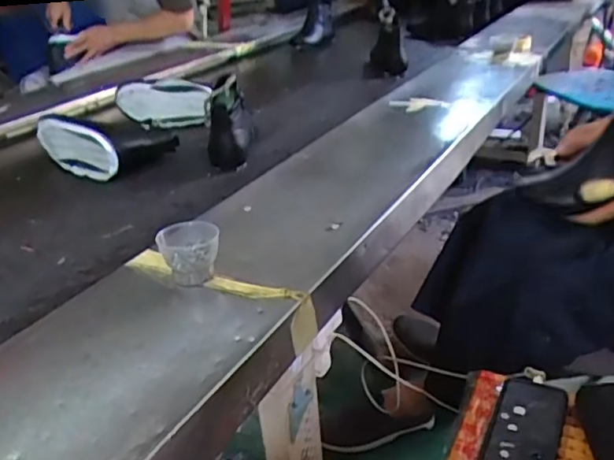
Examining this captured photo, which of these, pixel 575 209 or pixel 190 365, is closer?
pixel 190 365

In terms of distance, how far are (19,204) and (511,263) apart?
2.811 feet

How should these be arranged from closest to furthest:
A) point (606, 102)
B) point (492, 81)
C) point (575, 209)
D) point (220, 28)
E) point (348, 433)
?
point (575, 209) < point (348, 433) < point (492, 81) < point (606, 102) < point (220, 28)

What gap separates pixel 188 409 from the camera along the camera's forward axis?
1.495 ft

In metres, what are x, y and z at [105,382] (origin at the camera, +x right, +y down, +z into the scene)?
(-0.170, 0.128, 0.495)

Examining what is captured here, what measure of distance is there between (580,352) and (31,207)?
3.023 ft

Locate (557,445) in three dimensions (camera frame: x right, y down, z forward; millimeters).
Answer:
(302, 259, 707)

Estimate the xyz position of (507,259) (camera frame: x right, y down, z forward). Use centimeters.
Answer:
(36.5, 5.4, 107.1)

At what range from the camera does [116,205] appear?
3.065 ft

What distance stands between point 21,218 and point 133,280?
38.4 centimetres

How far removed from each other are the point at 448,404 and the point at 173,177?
671 mm

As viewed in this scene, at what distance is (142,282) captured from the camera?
0.638 meters

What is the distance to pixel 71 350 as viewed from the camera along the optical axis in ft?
1.747

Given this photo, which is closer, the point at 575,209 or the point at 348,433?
the point at 575,209

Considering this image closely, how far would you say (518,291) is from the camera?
103.0cm

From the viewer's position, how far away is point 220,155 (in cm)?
101.4

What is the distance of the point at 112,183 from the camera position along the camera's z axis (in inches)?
39.93

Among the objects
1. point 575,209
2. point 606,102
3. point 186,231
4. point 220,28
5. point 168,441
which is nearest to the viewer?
point 168,441

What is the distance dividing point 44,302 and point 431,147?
98.7 cm

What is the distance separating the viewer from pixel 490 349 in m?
1.063

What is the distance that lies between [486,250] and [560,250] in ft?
0.416

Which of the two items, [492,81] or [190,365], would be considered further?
[492,81]

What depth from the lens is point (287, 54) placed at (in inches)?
81.93
